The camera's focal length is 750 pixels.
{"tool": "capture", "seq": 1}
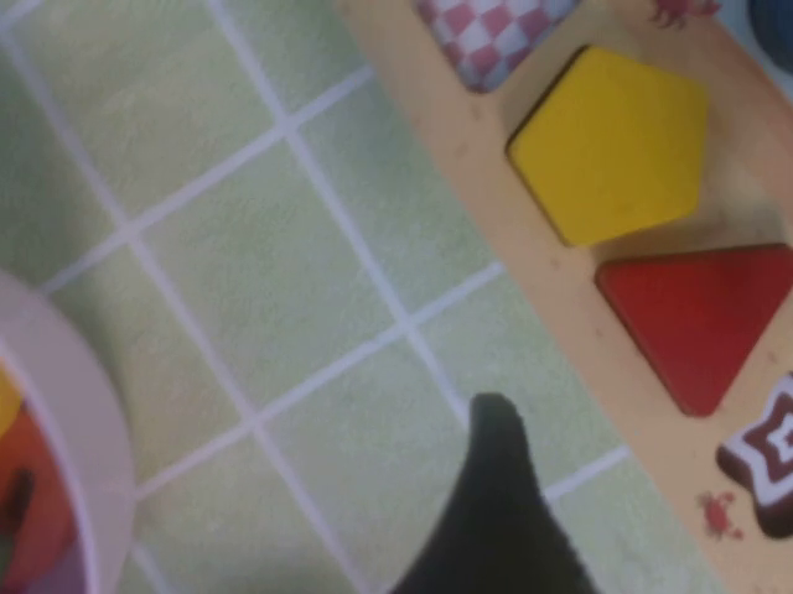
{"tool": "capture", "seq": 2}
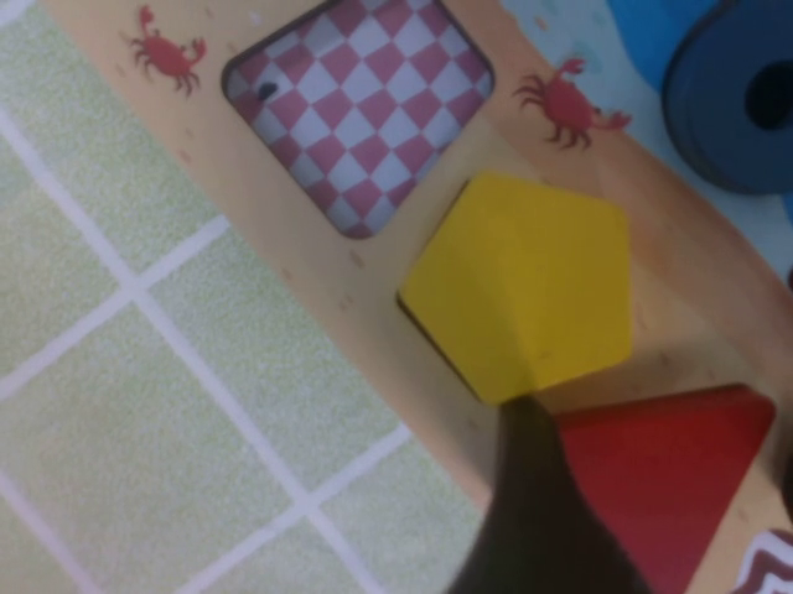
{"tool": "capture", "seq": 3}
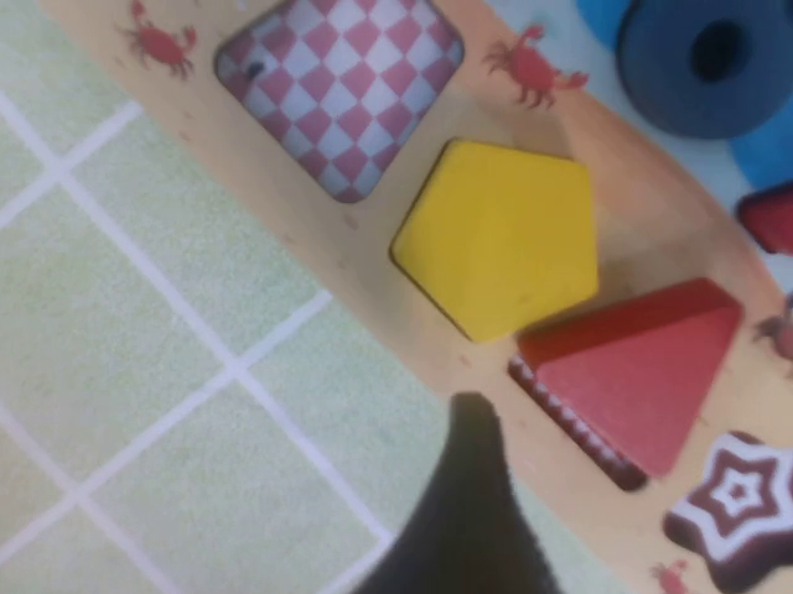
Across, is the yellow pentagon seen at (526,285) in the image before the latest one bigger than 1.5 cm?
yes
